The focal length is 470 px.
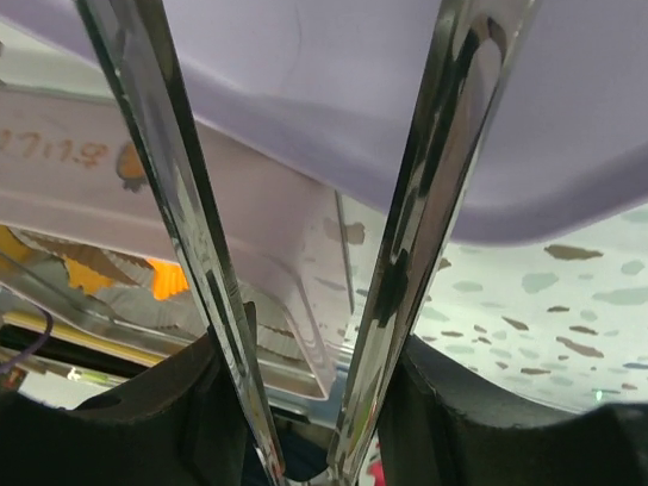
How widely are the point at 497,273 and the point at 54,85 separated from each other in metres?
0.20

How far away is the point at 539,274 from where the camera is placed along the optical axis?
0.20m

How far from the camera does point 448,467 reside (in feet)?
0.19

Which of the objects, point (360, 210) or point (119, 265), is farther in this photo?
point (119, 265)

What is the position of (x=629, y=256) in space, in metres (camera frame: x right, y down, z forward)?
(0.110, 0.005, 0.169)

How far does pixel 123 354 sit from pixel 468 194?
630 mm

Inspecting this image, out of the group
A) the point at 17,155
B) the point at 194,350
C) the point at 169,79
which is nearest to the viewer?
the point at 169,79

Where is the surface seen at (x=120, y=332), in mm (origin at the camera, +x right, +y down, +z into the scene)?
(-144, 64, 325)

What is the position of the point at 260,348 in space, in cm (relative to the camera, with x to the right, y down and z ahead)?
(-4.1, 6.8, 30.1)

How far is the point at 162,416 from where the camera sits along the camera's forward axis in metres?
0.06

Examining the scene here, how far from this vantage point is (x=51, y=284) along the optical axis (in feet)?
0.93

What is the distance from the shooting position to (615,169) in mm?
126

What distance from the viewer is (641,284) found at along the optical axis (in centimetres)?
18.2

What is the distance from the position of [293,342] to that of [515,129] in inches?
7.72

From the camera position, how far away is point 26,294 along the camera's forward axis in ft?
0.88

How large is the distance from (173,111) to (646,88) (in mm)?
104

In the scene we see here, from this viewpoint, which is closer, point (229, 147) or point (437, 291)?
point (229, 147)

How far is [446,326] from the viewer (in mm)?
281

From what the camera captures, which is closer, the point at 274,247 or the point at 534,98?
the point at 534,98

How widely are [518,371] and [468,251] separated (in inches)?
6.25

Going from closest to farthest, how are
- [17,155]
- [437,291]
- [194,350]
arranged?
[194,350] → [17,155] → [437,291]

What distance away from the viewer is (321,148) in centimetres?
15.4

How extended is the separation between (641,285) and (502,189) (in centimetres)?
8.2
